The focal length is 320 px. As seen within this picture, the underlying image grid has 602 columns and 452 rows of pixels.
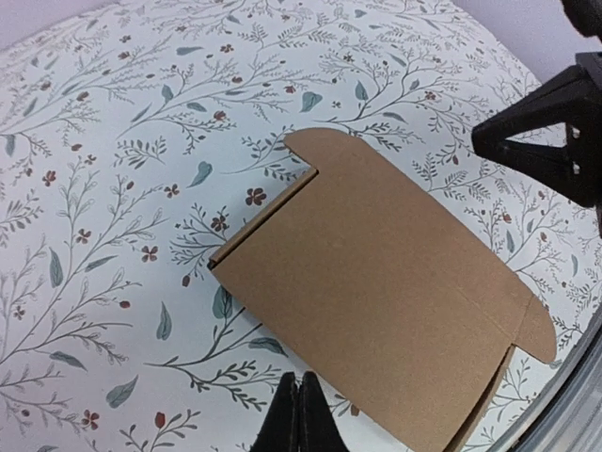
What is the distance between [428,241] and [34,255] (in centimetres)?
30.3

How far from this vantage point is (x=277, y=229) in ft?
0.614

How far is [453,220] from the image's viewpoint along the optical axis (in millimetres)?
203

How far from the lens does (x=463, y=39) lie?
425mm

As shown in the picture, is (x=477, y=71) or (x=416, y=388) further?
(x=477, y=71)

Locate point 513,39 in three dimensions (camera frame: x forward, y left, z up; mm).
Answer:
(467, -427, 360)

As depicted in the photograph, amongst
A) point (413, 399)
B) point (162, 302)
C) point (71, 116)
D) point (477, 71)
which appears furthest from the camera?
point (477, 71)

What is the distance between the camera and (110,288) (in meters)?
0.205

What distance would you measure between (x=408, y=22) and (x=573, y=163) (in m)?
0.399

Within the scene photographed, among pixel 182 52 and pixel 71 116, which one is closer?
pixel 71 116

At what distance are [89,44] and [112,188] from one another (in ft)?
0.817

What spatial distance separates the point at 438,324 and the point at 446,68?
0.356m

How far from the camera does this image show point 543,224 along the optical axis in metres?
0.282

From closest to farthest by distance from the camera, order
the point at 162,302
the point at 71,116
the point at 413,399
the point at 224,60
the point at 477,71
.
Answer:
1. the point at 413,399
2. the point at 162,302
3. the point at 71,116
4. the point at 224,60
5. the point at 477,71

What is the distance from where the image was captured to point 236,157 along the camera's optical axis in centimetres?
26.5

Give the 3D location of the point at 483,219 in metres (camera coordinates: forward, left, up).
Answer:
(0.272, -0.176, 0.001)

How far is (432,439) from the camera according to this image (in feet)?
0.462

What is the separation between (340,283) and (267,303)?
0.139ft

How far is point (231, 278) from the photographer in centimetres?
17.4

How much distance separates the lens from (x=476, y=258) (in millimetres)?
192

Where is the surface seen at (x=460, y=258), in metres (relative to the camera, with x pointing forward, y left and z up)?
(0.190, -0.106, -0.024)

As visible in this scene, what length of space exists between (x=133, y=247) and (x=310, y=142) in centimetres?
15.3

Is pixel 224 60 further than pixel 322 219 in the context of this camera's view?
Yes
